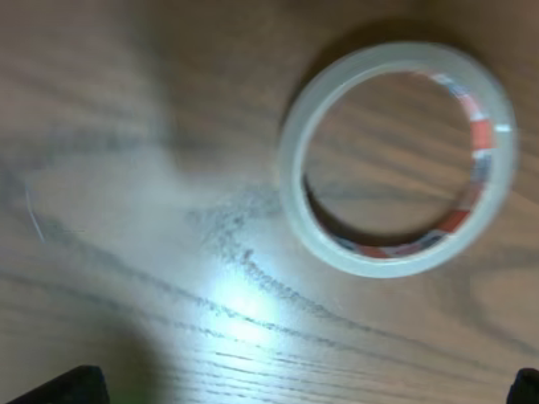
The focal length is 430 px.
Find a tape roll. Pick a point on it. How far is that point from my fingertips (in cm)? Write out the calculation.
Where the fingertips would meet: at (299, 391), depth ≈ 9.5 cm
Tape roll: at (431, 60), depth ≈ 15.6 cm
Ahead = object depth − fingertip depth = 15.6 − 9.5 = 6.1 cm
Right of the fingertips ≈ 4.7 cm
Down from the fingertips ≈ -9.9 cm
Straight-line distance = √(ahead² + right² + down²) = √(6.1² + 4.7² + (-9.9)²) = 12.5 cm
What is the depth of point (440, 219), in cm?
19.0
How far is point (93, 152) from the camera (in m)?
0.162
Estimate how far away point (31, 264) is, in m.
0.177
